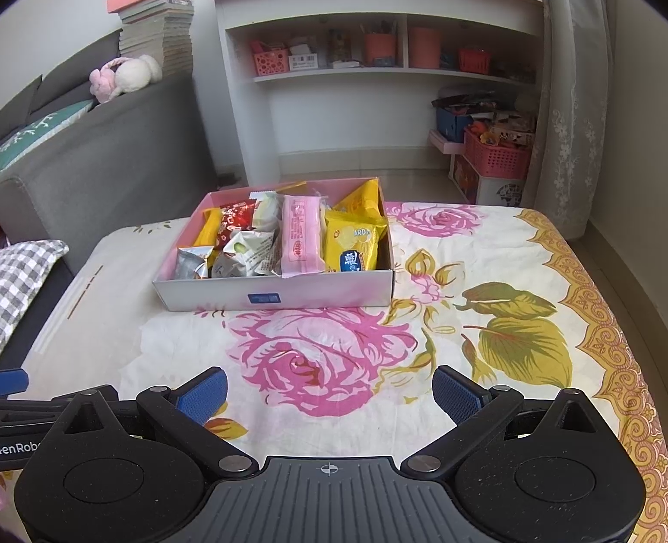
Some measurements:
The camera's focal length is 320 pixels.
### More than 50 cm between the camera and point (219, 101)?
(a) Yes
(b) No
(a) Yes

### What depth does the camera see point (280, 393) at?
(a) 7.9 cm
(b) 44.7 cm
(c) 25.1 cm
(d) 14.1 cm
(c) 25.1 cm

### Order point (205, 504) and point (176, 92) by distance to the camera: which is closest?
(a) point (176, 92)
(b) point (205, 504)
(b) point (205, 504)

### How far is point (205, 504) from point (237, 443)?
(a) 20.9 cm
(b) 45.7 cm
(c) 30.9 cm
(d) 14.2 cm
(a) 20.9 cm

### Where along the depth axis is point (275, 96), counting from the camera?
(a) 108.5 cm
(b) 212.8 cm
(a) 108.5 cm

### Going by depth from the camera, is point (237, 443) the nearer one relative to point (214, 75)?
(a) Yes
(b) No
(a) Yes

